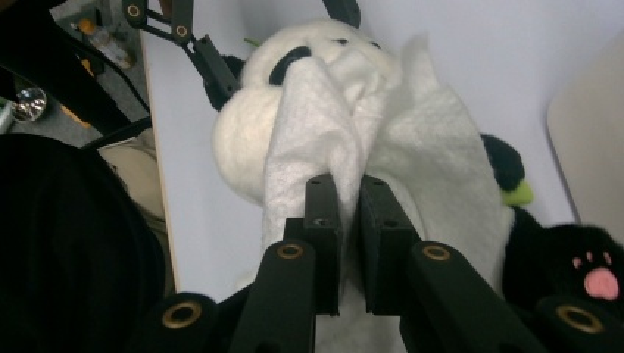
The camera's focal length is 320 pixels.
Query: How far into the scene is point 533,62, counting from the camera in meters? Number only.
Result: 0.255
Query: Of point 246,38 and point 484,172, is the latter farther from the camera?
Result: no
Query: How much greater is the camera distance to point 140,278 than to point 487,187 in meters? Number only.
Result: 0.233
